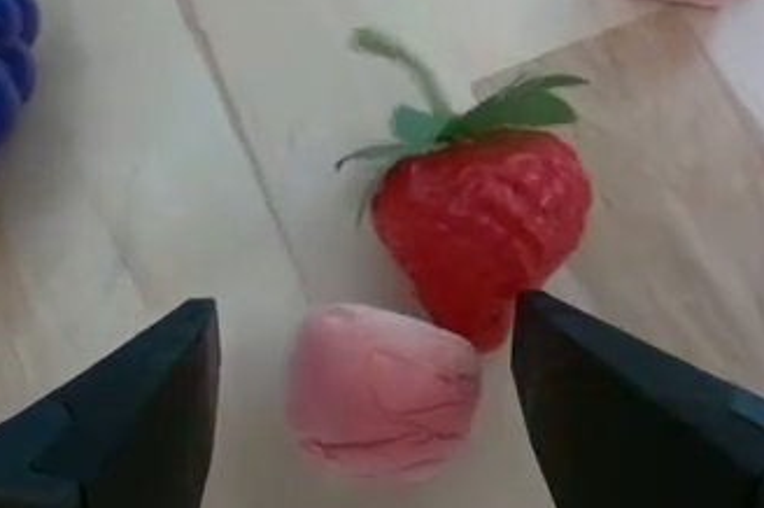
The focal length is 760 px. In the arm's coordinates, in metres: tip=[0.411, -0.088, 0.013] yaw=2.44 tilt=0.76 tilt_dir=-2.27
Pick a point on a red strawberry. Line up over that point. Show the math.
Red strawberry: pixel (476, 206)
Where the gripper would land: (360, 328)
Offset right in the picture ≈ 0.015 m
Offset up in the picture ≈ 0.014 m
Picture right, in the arm's axes = (cos(yaw), sin(yaw)) = (cos(2.44), sin(2.44)) = (-0.764, 0.645)
Picture up, in the arm's axes = (-sin(yaw), cos(yaw)) = (-0.645, -0.764)
Move = offset right · picture right + offset up · picture up = 0.015 · (-0.764, 0.645) + 0.014 · (-0.645, -0.764) = (-0.020, -0.001) m
New position = tip + move = (0.411, -0.088) + (-0.020, -0.001) = (0.391, -0.089) m
Distance to move = √((-0.020)² + (-0.001)²) = 0.02002 m
Lined up before the move (within 0.02 m)? 0.02002 ≥ 0.02, so no
